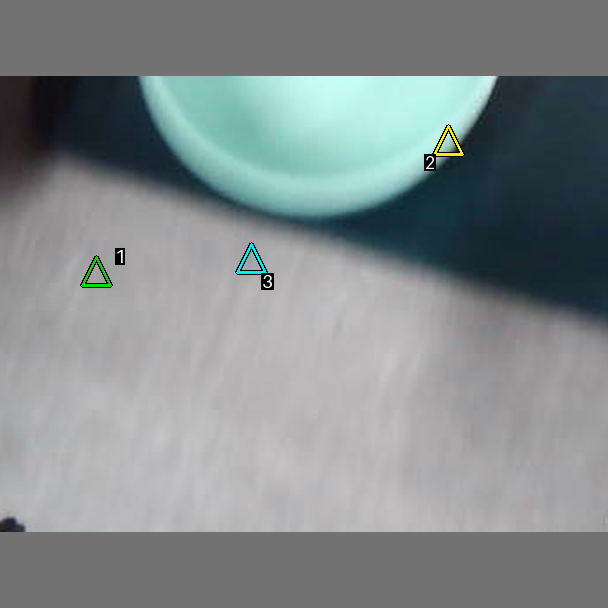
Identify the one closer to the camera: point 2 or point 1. point 2
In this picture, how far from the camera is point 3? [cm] 31.3
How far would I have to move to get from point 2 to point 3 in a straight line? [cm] 9.7
